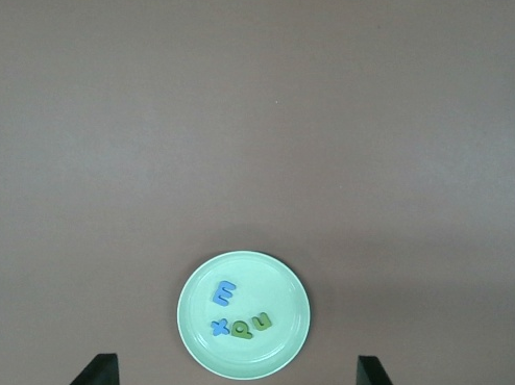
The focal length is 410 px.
- From this vantage point, how far off is the green plate? (in mm)
- 627 millimeters
- I'm curious how wide the green plate is. (in mm)
- 199 millimeters
